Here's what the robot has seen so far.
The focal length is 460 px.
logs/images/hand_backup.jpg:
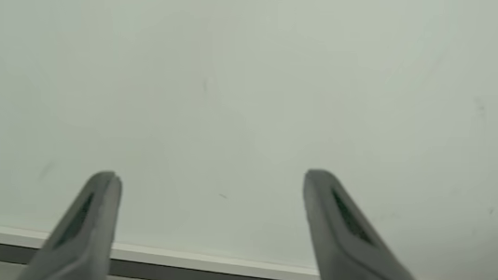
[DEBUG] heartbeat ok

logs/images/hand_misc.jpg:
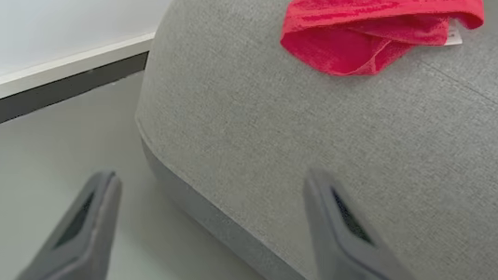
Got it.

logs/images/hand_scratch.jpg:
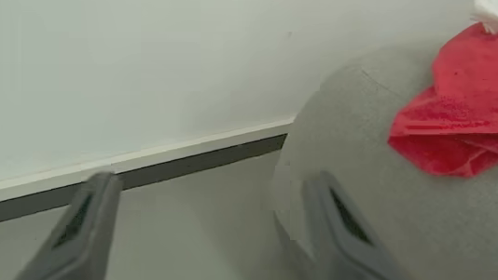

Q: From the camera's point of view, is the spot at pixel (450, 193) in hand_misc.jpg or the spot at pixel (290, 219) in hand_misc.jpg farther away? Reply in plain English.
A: Of the spot at pixel (290, 219) in hand_misc.jpg and the spot at pixel (450, 193) in hand_misc.jpg, the more remote from the camera is the spot at pixel (290, 219) in hand_misc.jpg.
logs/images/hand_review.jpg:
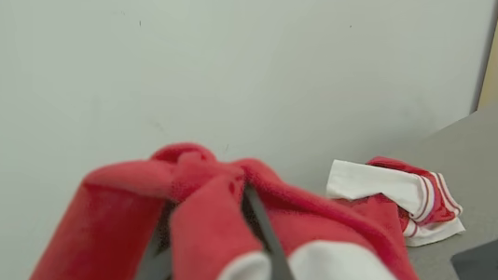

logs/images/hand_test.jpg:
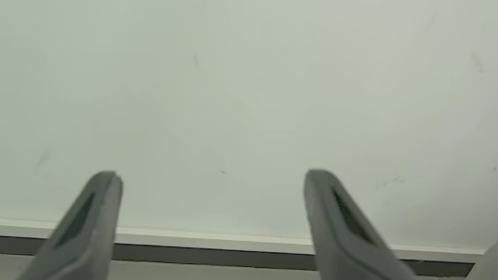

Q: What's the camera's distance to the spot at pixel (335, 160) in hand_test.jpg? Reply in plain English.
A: Looking through the camera, the spot at pixel (335, 160) in hand_test.jpg is about 759 millimeters away.
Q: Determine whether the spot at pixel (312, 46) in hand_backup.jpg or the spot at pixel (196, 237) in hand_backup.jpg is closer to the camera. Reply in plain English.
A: Of the two, the spot at pixel (312, 46) in hand_backup.jpg and the spot at pixel (196, 237) in hand_backup.jpg, the one nearest the camera is the spot at pixel (312, 46) in hand_backup.jpg.
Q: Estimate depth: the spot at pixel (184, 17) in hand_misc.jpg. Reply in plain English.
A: The distance between the lens and the spot at pixel (184, 17) in hand_misc.jpg is 421 millimeters.
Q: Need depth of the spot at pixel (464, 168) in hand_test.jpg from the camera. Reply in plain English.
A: The distance from the camera to the spot at pixel (464, 168) in hand_test.jpg comes out to 824 millimeters.
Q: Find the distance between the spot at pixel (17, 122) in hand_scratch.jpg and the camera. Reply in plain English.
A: The distance from the camera to the spot at pixel (17, 122) in hand_scratch.jpg comes out to 551 millimeters.
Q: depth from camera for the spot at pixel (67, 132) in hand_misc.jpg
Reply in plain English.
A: The spot at pixel (67, 132) in hand_misc.jpg lies at roughly 621 millimeters from the camera.
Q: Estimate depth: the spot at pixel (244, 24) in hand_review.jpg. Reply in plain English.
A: The distance between the lens and the spot at pixel (244, 24) in hand_review.jpg is 818 millimeters.
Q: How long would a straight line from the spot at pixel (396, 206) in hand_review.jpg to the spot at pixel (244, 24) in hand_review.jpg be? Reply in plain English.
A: The estimated distance from the spot at pixel (244, 24) in hand_review.jpg to the spot at pixel (396, 206) in hand_review.jpg is 425 millimeters.
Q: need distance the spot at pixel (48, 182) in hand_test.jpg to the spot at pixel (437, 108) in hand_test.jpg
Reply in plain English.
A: The spot at pixel (437, 108) in hand_test.jpg lies at a distance from the spot at pixel (48, 182) in hand_test.jpg of about 618 millimeters.
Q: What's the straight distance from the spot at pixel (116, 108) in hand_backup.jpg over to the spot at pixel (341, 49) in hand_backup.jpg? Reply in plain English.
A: The real-world distance between the spot at pixel (116, 108) in hand_backup.jpg and the spot at pixel (341, 49) in hand_backup.jpg is approximately 328 millimeters.
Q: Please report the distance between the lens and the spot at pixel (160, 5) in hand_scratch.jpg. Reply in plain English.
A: The spot at pixel (160, 5) in hand_scratch.jpg is at a depth of 583 millimeters.
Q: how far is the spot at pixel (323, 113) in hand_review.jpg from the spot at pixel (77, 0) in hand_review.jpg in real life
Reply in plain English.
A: A string stretched from the spot at pixel (77, 0) in hand_review.jpg to the spot at pixel (323, 113) in hand_review.jpg would measure 634 millimeters.
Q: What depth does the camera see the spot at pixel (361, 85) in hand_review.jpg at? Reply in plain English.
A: The range from the camera to the spot at pixel (361, 85) in hand_review.jpg is 1140 millimeters.
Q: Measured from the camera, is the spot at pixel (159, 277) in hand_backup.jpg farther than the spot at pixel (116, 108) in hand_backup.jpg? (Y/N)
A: Y.
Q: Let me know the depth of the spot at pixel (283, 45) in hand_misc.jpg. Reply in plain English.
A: The spot at pixel (283, 45) in hand_misc.jpg lies at roughly 362 millimeters from the camera.
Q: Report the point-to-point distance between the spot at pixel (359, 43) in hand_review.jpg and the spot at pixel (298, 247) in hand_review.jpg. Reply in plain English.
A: The Euclidean distance from the spot at pixel (359, 43) in hand_review.jpg to the spot at pixel (298, 247) in hand_review.jpg measures 1054 millimeters.
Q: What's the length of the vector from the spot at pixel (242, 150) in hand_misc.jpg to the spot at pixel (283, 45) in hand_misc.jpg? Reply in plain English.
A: The straight-line distance between the spot at pixel (242, 150) in hand_misc.jpg and the spot at pixel (283, 45) in hand_misc.jpg is 105 millimeters.
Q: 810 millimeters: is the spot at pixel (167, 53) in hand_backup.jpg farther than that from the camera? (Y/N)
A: N.
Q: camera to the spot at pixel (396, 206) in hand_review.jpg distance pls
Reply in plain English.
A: From the lens, the spot at pixel (396, 206) in hand_review.jpg is about 567 millimeters away.
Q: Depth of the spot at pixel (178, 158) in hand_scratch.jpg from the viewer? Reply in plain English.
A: The spot at pixel (178, 158) in hand_scratch.jpg has a depth from the camera of 761 millimeters.
